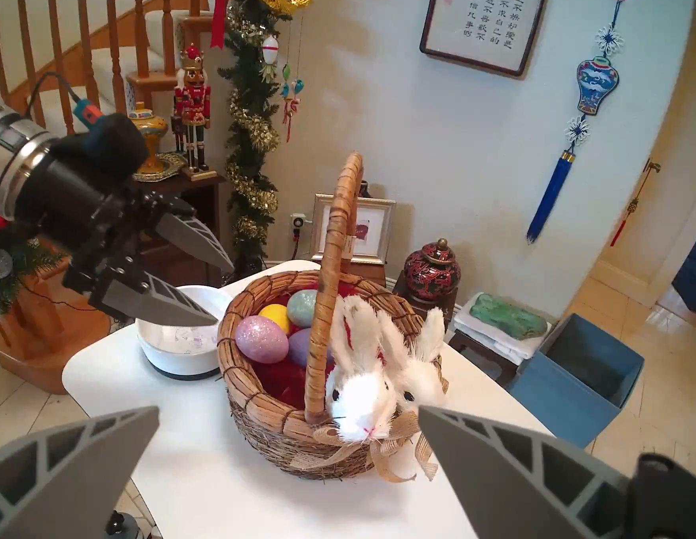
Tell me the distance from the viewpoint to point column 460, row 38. Approximately 1291 millimetres.
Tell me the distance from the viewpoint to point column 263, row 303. Approximately 427 millimetres.
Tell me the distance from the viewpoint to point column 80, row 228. Approximately 243 millimetres.
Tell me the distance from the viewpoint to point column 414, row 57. Approximately 1378 millimetres.
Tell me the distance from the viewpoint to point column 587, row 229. Approximately 1383 millimetres.
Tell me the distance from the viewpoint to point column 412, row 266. Approximately 1512 millimetres.
